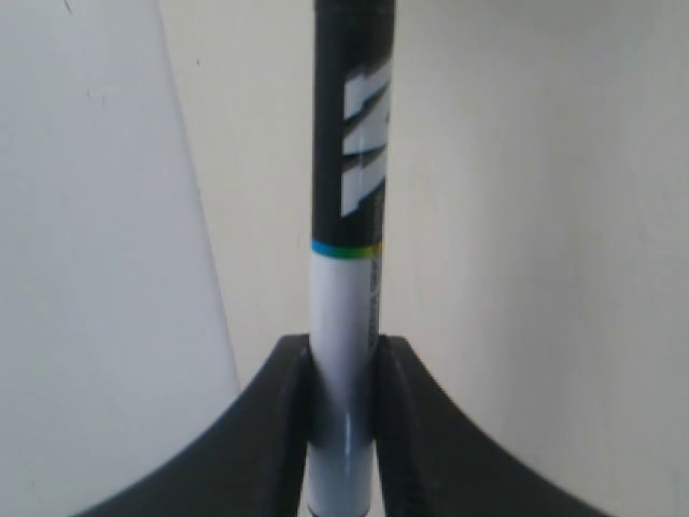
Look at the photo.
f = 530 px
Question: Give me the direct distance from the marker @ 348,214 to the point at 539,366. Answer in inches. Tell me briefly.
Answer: Close to 3.0 inches.

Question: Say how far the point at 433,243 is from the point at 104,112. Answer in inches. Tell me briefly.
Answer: It comes to 6.6 inches.

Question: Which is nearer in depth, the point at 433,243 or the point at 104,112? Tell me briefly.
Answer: The point at 433,243 is closer to the camera.

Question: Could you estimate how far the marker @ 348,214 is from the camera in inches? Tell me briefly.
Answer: The depth is 3.7 inches.

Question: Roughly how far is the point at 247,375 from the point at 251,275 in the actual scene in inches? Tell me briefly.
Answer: Just about 2.3 inches.

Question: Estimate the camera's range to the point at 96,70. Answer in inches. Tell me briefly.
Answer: About 9.4 inches from the camera.

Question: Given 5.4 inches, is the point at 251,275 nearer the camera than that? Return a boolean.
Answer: False

